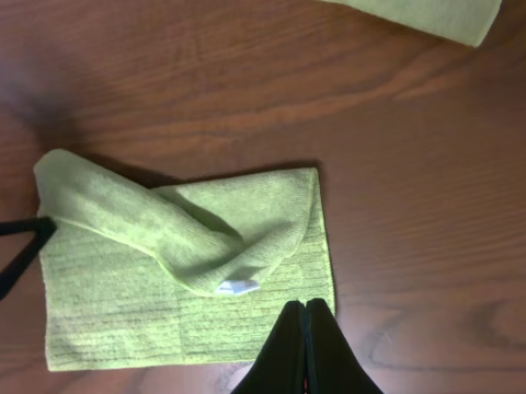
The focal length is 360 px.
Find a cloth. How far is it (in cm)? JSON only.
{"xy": [153, 250], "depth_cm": 33.2}
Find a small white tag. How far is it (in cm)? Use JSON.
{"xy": [233, 288], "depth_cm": 30.2}
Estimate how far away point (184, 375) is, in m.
0.340
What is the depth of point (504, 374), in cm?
28.4
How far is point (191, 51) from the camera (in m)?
0.342
